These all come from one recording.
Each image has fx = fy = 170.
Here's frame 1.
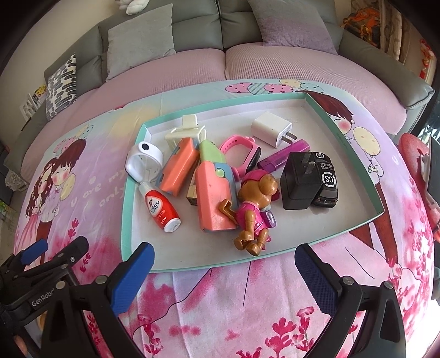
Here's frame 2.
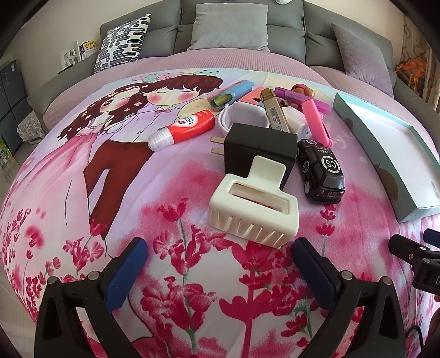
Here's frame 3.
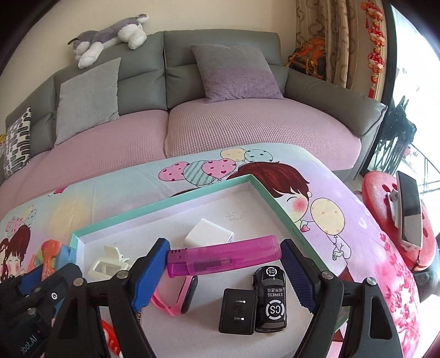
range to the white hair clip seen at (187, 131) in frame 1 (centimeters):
21.4
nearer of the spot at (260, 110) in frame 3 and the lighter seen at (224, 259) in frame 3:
lighter seen at (224, 259) in frame 3
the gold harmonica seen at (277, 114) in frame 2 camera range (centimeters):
15.2
